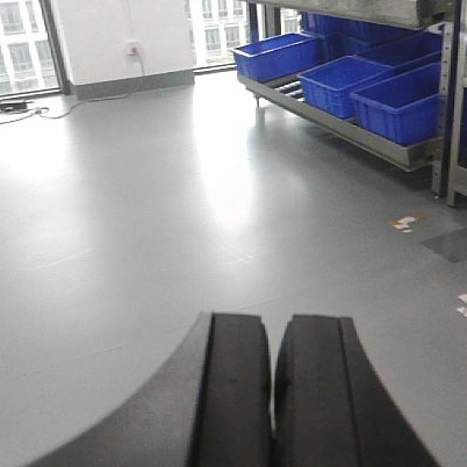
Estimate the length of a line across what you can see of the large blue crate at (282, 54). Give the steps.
Actual size: about 49.3 cm
Edges: (237, 68), (321, 44)
Size in pixels = sqrt((321 - 237)^2 + (68 - 44)^2) = 87 px
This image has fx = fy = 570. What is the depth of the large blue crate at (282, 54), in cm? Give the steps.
Distance = focal length * actual size / size in pixels = 570 * 49.3 / 87 = 323.0 cm
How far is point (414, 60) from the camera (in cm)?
253.4
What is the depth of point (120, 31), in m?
3.875
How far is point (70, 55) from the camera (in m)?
3.808
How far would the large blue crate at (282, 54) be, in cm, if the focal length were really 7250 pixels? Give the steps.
Distance = focal length * actual size / size in pixels = 7250 * 49.3 / 87 = 4108.3 cm
